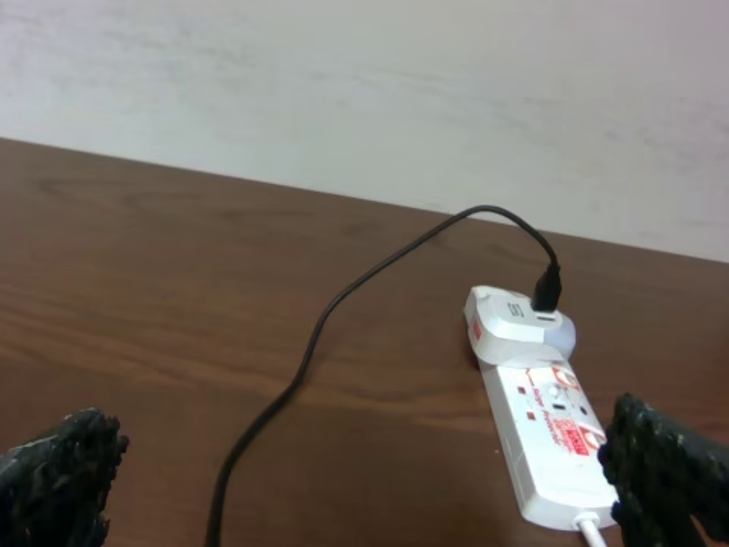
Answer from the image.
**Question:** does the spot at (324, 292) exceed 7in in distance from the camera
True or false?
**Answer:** true

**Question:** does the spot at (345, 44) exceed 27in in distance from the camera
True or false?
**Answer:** false

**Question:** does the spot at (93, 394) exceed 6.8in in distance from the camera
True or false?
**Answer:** true

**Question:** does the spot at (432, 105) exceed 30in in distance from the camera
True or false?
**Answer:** false

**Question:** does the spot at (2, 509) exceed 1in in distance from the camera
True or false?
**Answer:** true

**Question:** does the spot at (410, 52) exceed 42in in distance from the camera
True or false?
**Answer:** false

